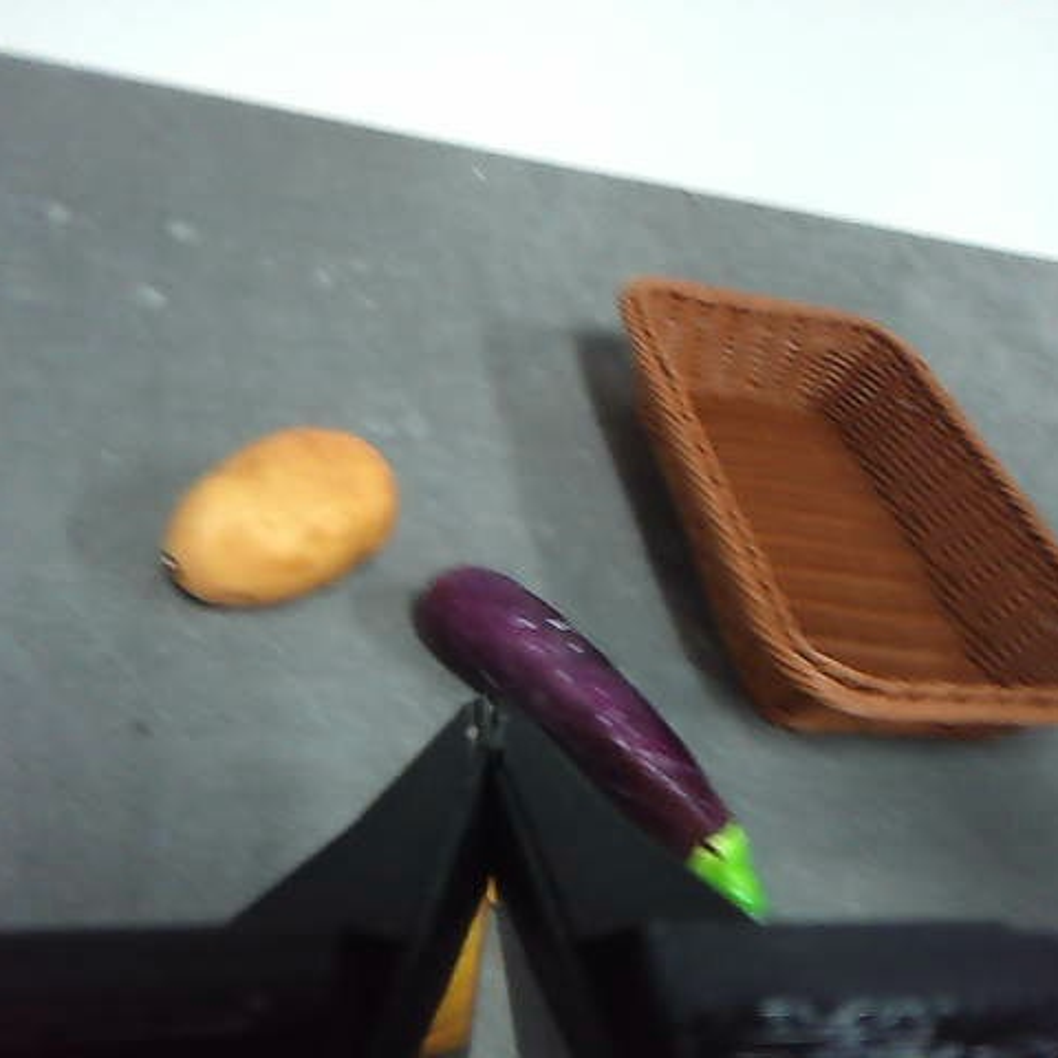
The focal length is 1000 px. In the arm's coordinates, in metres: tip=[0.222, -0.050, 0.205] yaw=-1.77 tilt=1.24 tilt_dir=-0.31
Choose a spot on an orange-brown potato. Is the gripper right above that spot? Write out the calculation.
Orange-brown potato: pixel (283, 516)
Where the gripper would land: below the picture
Error right in the picture ≈ -0.033 m
Error up in the picture ≈ 0.191 m
Picture right, in the arm's axes = (cos(yaw), sin(yaw)) = (cos(-1.77), sin(-1.77)) = (-0.198, -0.980)
Picture up, in the arm's axes = (-sin(yaw), cos(yaw)) = (0.980, -0.198)
Move = error right × picture right + error up × picture up = -0.033 × (-0.198, -0.980) + 0.191 × (0.980, -0.198) = (0.194, -0.005) m
Goal = tip + move = (0.222, -0.050) + (0.194, -0.005) = (0.416, -0.055) m
Distance to move = √(0.194² + (-0.005)²) = 0.194 m
Lined up (within 0.02 m)? 0.194 ≥ 0.02, so no
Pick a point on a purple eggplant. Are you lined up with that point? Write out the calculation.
Purple eggplant: pixel (580, 710)
Where the gripper would land: below the picture
Error right in the picture ≈ 0.085 m
Error up in the picture ≈ 0.150 m
Picture right, in the arm's axes = (cos(yaw), sin(yaw)) = (cos(-1.77), sin(-1.77)) = (-0.198, -0.980)
Picture up, in the arm's axes = (-sin(yaw), cos(yaw)) = (0.980, -0.198)
Move = error right × picture right + error up × picture up = 0.085 × (-0.198, -0.980) + 0.150 × (0.980, -0.198) = (0.130, -0.113) m
Goal = tip + move = (0.222, -0.050) + (0.130, -0.113) = (0.352, -0.163) m
Distance to move = √(0.130² + (-0.113)²) = 0.172 m
Lined up (within 0.02 m)? 0.172 ≥ 0.02, so no
